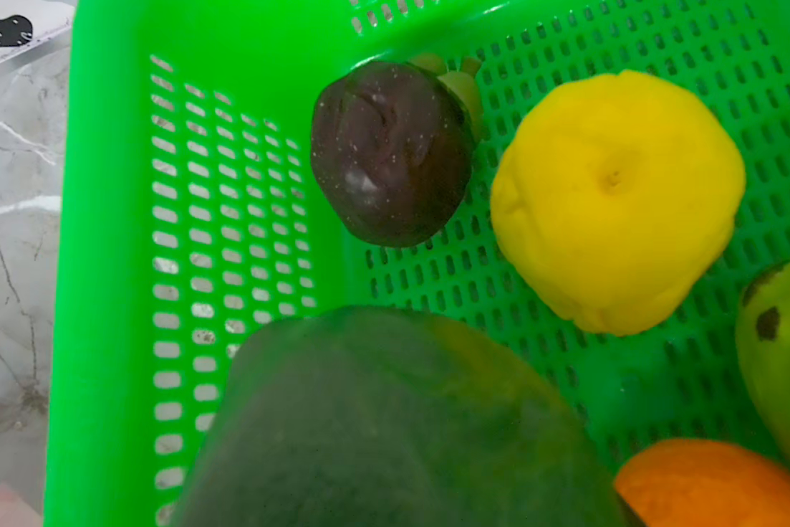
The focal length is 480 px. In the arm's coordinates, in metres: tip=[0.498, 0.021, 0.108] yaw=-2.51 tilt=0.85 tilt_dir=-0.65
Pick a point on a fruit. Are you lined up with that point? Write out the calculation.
Fruit: at (618, 201)
Where the gripper would land if lowered straight down: (482, 458)
Gap right in the image ≈ 0.047 m
Gap up in the image ≈ 0.060 m
Image right, in the arm's axes = (cos(yaw), sin(yaw)) = (cos(-2.51), sin(-2.51)) = (-0.807, -0.590)
Image up, in the arm's axes = (-sin(yaw), cos(yaw)) = (0.590, -0.807)
Move = gap right * image right + gap up * image up = 0.047 * (-0.807, -0.590) + 0.060 * (0.590, -0.807) = (-0.003, -0.076) m
Target = tip + move = (0.498, 0.021) + (-0.003, -0.076) = (0.495, -0.055) m
Distance to move = sqrt((-0.003)^2 + (-0.076)^2) = 0.076 m
Lined up (within 0.02 m)? 0.076 >= 0.02, so no
